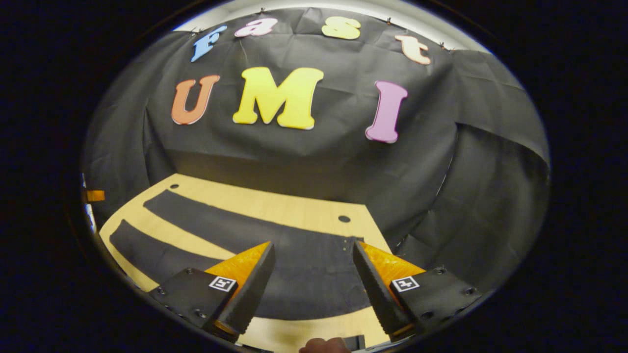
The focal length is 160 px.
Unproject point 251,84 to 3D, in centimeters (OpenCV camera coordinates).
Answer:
(-27.0, -46.6, 51.0)

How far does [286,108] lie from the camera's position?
559 millimetres

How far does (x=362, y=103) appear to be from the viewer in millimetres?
552

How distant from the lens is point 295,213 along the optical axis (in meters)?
0.623

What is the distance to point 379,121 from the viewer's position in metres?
0.580

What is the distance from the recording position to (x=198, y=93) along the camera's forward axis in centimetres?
49.6

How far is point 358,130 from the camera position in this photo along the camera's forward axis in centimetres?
59.9

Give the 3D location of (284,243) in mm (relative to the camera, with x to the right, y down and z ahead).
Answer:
(-92, 215, 436)

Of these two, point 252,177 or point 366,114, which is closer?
point 366,114

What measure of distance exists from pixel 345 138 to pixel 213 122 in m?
0.603

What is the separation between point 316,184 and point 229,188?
439 mm

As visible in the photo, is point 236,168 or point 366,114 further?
point 236,168

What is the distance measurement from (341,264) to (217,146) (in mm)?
730

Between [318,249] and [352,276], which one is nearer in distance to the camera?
[352,276]

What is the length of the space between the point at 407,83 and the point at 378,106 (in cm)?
24.0

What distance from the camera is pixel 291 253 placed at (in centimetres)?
40.1

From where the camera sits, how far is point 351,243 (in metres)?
0.484
